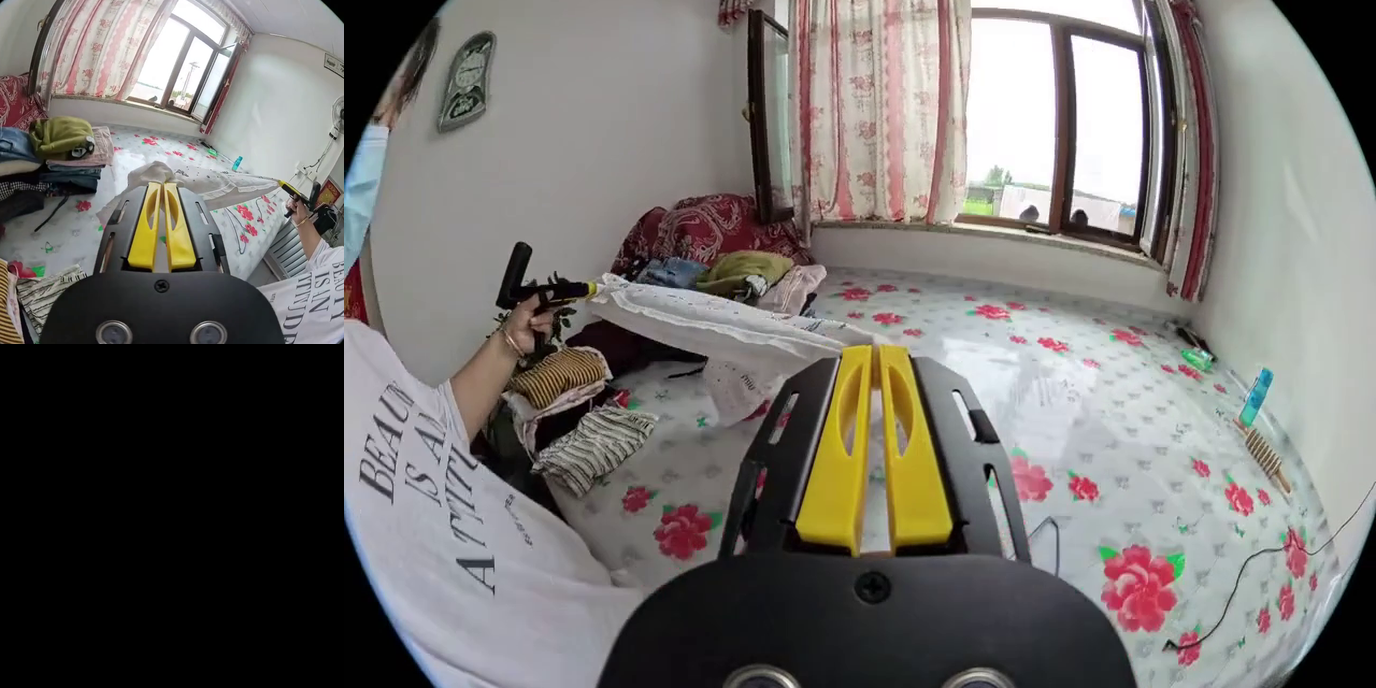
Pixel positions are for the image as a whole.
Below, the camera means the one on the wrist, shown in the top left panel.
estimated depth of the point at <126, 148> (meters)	1.2
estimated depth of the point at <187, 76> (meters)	1.9
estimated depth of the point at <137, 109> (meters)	1.6
